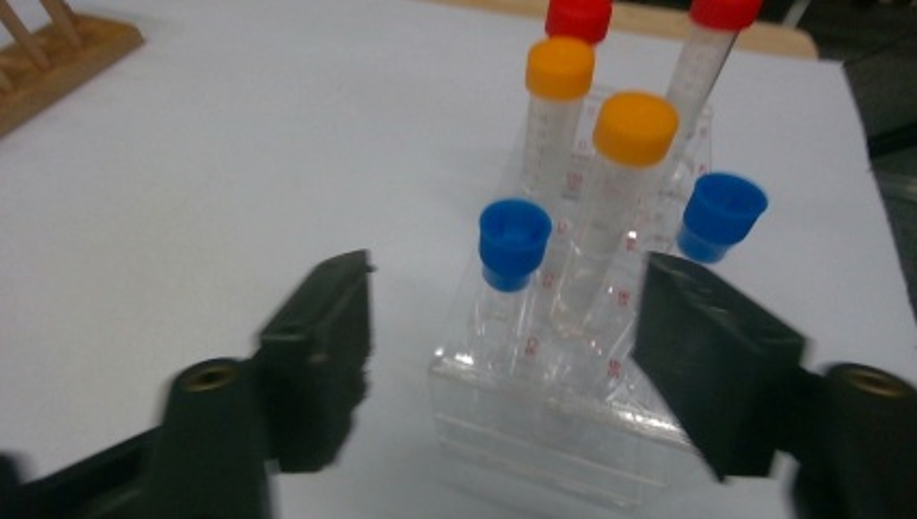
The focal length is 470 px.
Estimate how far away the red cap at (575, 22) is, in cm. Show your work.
True size ≈ 2.0 cm
Endpoints: (546, 22), (608, 22)
Apparent size = 608 - 546 = 62 px
Depth = focal length × true size / apparent size = 470 × 2.0 / 62 = 15.2 cm
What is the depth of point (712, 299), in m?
0.078
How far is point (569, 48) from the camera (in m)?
0.144
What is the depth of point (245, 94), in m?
0.340
